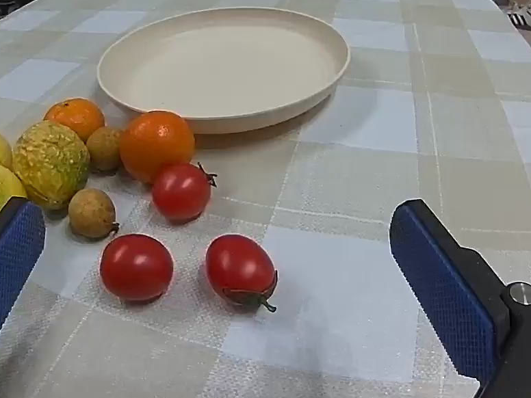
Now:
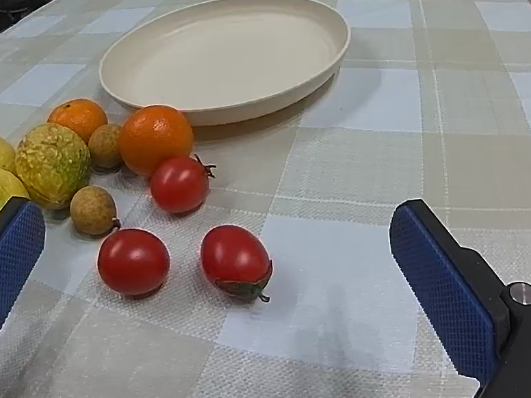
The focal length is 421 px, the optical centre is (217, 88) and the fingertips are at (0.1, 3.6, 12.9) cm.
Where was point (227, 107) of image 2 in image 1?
[230, 117]
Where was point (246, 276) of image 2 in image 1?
[253, 286]
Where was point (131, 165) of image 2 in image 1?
[130, 169]
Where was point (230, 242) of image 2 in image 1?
[236, 251]
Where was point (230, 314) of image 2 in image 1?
[234, 322]
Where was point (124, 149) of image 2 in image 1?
[125, 152]
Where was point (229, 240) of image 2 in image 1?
[235, 249]
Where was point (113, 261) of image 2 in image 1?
[117, 266]
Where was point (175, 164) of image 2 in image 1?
[177, 171]
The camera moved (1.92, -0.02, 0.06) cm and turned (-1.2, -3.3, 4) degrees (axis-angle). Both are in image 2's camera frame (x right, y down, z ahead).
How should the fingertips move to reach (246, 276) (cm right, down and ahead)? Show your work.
Match in image 1: (253, 286)
Lens distortion: too large to triangulate
Estimated depth ≈ 16.5 cm
Right of the camera ≈ 1.2 cm
Down from the camera ≈ 8.0 cm
Offset = (right, down, depth) - fingertips = (1.2, 8.0, 16.5) - (0.1, 3.6, 12.9) = (1.1, 4.4, 3.6) cm
Between the fingers? no
